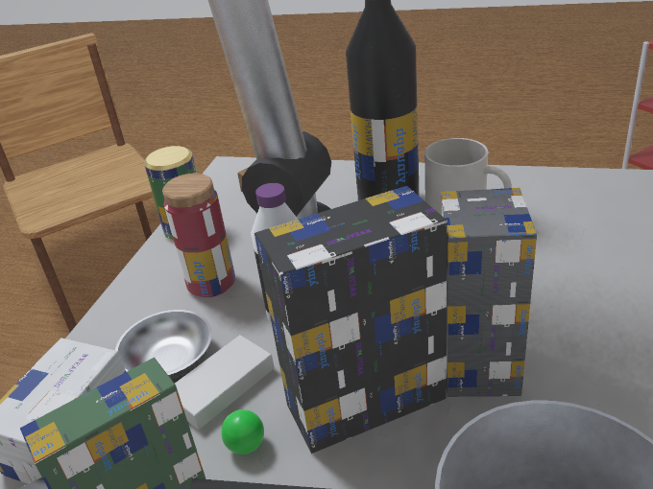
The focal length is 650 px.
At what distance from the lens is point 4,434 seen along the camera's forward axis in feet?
1.841

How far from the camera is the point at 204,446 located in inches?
24.37

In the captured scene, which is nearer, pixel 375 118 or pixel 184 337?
pixel 184 337

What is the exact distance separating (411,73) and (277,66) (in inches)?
6.86

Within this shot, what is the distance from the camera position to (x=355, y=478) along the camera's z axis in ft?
1.887

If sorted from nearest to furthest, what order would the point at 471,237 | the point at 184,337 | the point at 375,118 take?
1. the point at 471,237
2. the point at 184,337
3. the point at 375,118

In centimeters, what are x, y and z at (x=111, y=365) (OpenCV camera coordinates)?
(-20.9, 11.8, 63.0)

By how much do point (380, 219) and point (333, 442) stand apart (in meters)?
0.221

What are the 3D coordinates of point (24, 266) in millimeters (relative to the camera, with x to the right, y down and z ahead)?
(-1189, 85, 2524)

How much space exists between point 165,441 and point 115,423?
0.048m

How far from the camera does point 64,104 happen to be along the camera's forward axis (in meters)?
2.102

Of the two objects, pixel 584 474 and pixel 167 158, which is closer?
pixel 584 474

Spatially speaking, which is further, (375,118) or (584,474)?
(375,118)

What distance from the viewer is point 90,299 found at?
230.3 centimetres

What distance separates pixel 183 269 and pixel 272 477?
298 mm

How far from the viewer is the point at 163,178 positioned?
2.804 ft

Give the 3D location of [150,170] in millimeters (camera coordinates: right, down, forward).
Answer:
(-234, -99, 854)

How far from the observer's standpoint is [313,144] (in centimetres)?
82.7

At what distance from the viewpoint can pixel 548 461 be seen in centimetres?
54.0

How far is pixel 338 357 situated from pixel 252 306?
25.5 cm

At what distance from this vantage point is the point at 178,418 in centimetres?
46.2

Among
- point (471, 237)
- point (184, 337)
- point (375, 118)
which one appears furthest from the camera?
point (375, 118)

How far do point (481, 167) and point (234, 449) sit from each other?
1.526 ft
